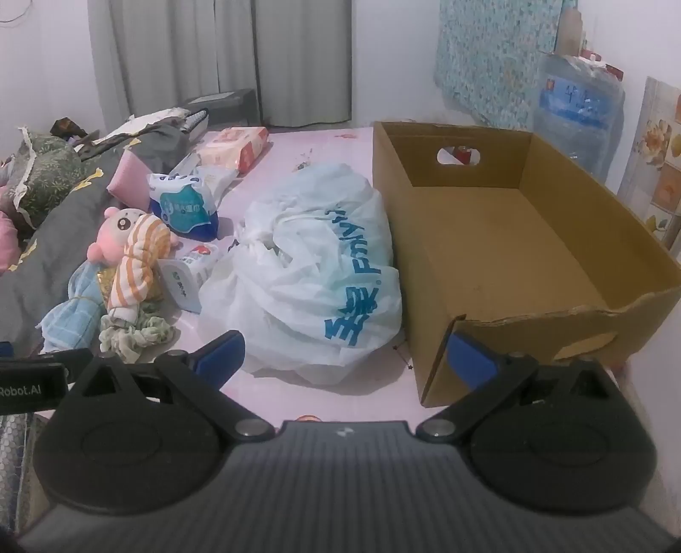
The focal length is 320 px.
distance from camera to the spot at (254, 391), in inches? Close to 9.8 inches.
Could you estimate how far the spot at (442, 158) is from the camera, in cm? The camera is 47.0 centimeters from the spot at (442, 158).
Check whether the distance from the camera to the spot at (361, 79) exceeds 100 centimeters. Yes.
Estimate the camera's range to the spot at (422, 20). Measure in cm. 159.5 centimeters, roughly.
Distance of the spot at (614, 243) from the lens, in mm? Depth: 286 millimeters.
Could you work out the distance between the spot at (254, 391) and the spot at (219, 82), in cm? About 251.5 centimeters apart.
